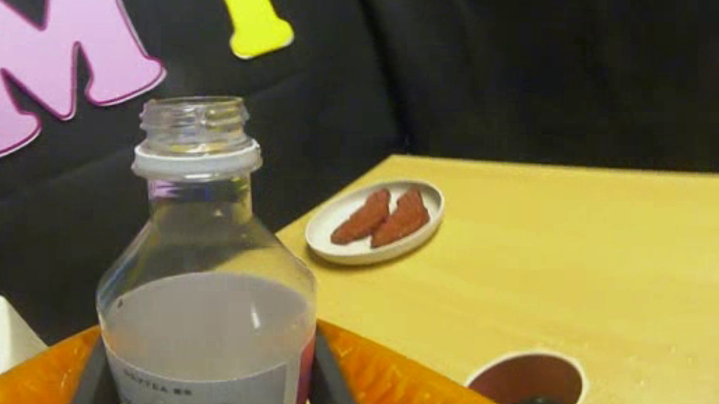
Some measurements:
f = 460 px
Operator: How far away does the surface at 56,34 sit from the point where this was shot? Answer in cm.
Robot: approx. 55 cm
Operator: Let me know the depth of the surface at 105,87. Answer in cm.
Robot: approx. 63 cm
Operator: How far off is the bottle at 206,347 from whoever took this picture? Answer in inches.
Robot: approx. 4 in
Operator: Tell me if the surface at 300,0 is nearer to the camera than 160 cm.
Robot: yes
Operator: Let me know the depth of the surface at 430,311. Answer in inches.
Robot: approx. 20 in
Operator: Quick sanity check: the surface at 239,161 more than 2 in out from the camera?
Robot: yes
